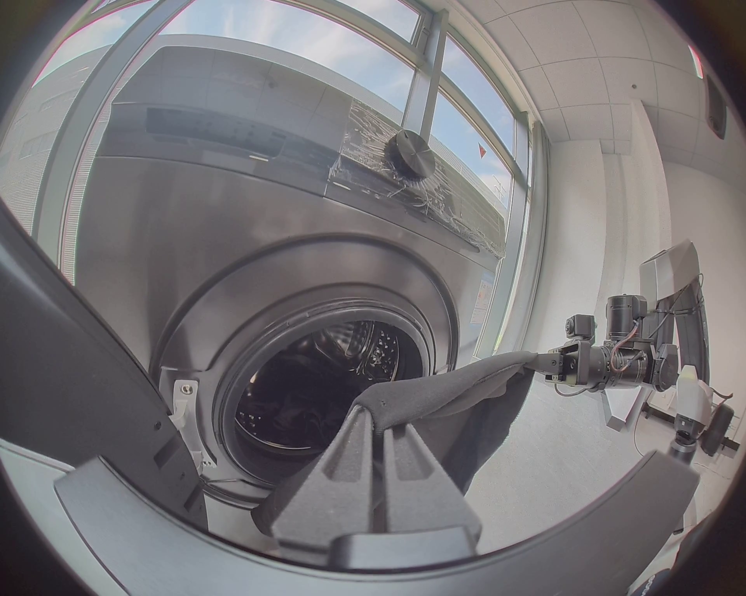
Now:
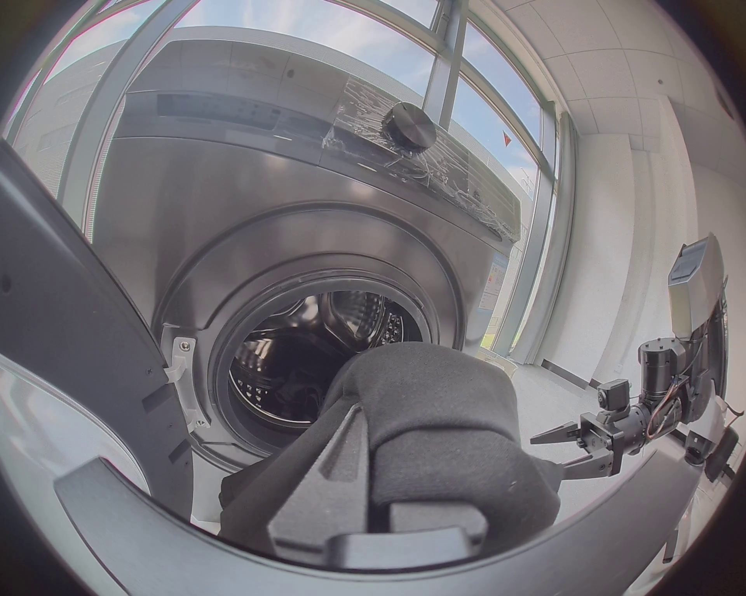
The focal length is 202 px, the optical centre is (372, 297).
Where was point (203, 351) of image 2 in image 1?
[205, 392]
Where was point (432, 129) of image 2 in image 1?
[431, 158]
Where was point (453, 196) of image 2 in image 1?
[448, 222]
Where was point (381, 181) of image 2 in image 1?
[384, 211]
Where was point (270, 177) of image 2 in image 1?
[275, 209]
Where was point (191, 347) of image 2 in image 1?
[194, 390]
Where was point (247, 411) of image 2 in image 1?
[250, 443]
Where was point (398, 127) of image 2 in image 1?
[402, 157]
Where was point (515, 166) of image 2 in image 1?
[488, 174]
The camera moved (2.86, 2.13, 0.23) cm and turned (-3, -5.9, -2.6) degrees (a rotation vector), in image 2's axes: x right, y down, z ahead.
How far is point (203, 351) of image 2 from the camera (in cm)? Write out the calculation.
Match in image 1: (205, 392)
Lens distortion: too large to triangulate
Depth ≈ 16.8 cm
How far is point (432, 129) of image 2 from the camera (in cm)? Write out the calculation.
Match in image 1: (431, 158)
Lens distortion: too large to triangulate
Depth ≈ 18.7 cm
